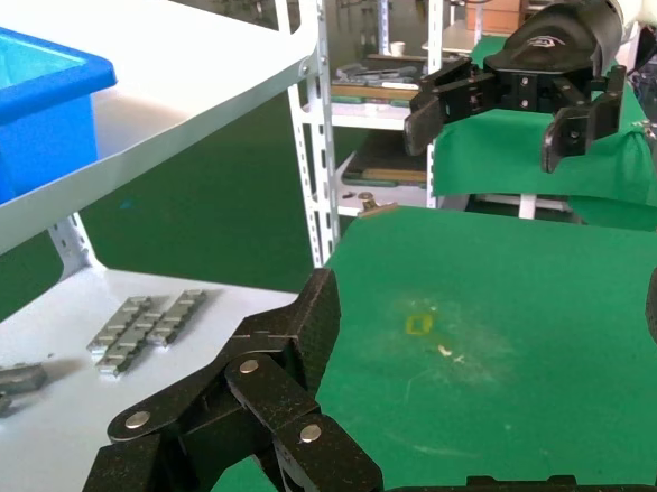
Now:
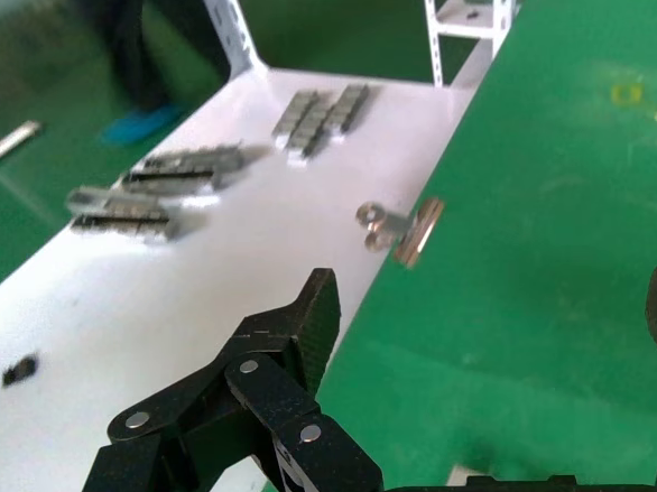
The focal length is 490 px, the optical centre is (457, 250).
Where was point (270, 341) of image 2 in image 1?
on the gripper
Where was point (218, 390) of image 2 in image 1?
on the gripper
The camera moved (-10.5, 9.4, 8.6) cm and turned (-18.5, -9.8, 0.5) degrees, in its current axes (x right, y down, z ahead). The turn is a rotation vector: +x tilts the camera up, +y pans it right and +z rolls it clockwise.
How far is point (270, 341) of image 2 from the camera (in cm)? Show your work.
Match in image 1: it moves with the camera, so can't triangulate
Estimated depth ≈ 11.9 cm
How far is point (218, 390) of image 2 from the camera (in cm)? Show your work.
Match in image 1: it moves with the camera, so can't triangulate
Estimated depth ≈ 10.6 cm
